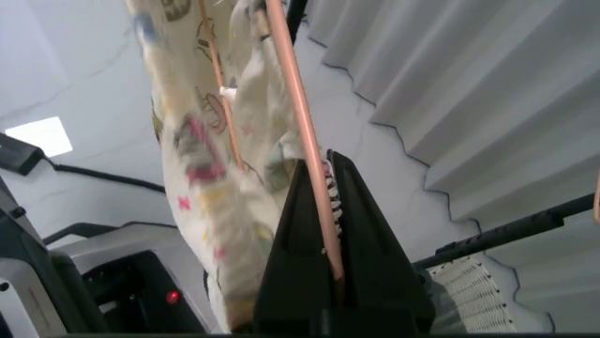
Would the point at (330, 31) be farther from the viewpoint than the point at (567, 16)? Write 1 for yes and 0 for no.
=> 1
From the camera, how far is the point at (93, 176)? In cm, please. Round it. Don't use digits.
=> one hundred two centimetres
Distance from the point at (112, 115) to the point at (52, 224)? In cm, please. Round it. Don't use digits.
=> forty-five centimetres
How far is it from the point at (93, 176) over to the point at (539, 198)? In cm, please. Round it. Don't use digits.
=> one hundred fifty-nine centimetres
